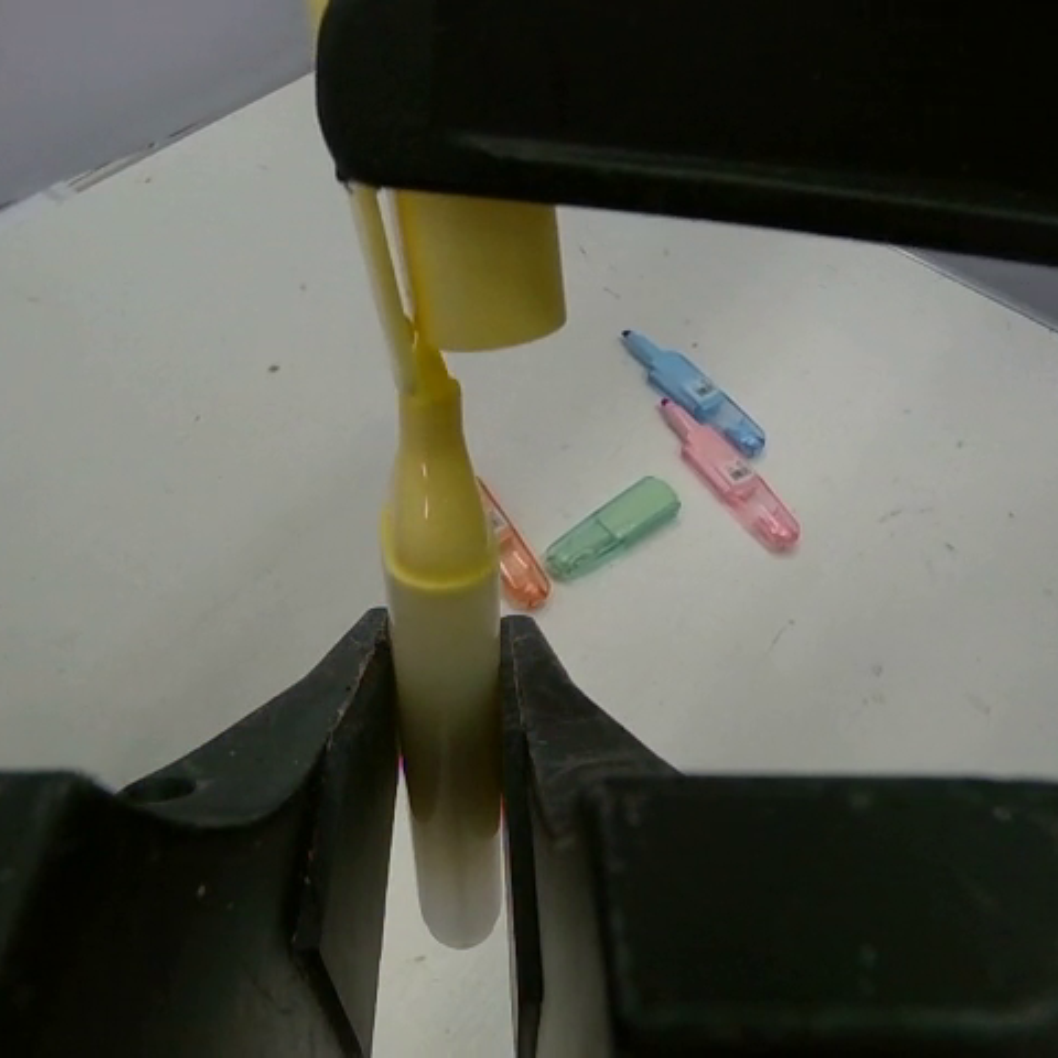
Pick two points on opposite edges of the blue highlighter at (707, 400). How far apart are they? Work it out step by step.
Real size ~ 11.3 cm
Opposite edges: (623, 336), (763, 443)
Size in pixels = sqrt((763 - 623)**2 + (443 - 336)**2) = 176 px
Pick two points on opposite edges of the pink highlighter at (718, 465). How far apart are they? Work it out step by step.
Real size ~ 11.7 cm
Opposite edges: (660, 401), (792, 546)
Size in pixels = sqrt((792 - 660)**2 + (546 - 401)**2) = 196 px
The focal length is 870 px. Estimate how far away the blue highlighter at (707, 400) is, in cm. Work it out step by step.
Depth = focal length * real size / size in pixels = 870 * 11.3 / 176 = 55.9 cm
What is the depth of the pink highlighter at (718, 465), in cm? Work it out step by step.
Depth = focal length * real size / size in pixels = 870 * 11.7 / 196 = 51.9 cm
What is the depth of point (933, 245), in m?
0.068
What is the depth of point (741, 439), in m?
0.506
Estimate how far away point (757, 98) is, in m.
0.064
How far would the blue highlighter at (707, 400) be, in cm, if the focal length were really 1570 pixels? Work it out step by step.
Depth = focal length * real size / size in pixels = 1570 * 11.3 / 176 = 100.8 cm
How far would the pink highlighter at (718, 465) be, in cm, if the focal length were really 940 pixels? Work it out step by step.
Depth = focal length * real size / size in pixels = 940 * 11.7 / 196 = 56.1 cm
